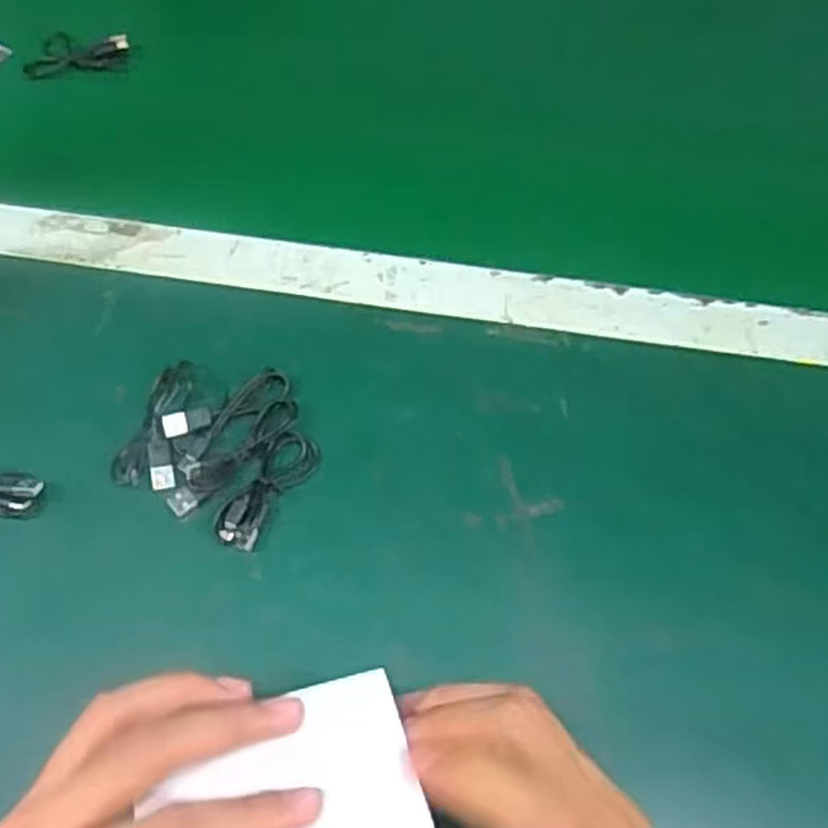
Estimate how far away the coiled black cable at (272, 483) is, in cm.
47.8
